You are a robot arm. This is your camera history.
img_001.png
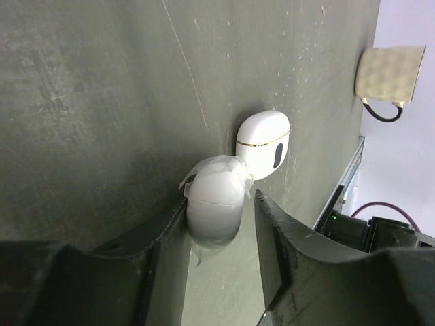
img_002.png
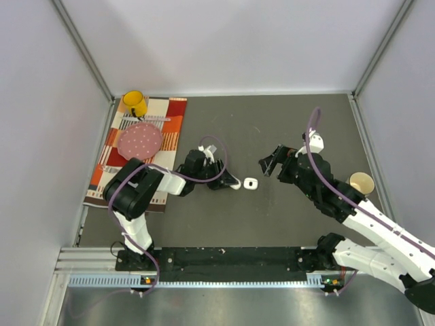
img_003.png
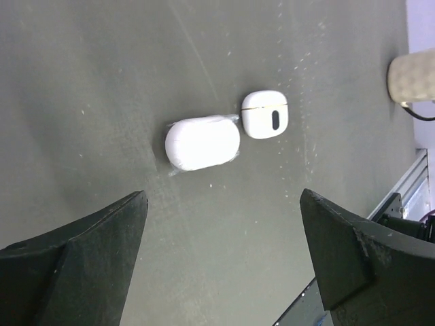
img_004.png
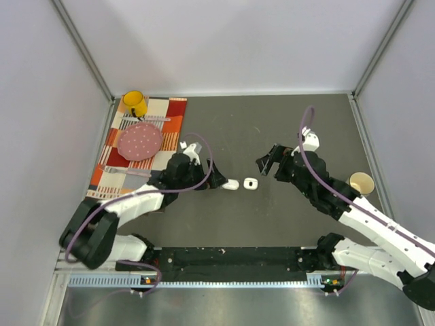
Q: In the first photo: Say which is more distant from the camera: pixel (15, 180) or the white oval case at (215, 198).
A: white oval case at (215, 198)
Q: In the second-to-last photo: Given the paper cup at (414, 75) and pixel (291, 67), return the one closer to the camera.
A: pixel (291, 67)
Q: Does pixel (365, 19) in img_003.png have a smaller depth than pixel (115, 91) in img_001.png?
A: No
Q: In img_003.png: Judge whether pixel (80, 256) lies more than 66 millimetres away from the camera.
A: Yes
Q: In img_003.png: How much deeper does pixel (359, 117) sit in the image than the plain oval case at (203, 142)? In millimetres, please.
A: 212
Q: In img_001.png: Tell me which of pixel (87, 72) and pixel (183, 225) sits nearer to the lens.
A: pixel (87, 72)
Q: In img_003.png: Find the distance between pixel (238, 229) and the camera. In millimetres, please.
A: 263
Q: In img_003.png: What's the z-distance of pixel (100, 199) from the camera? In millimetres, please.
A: 180
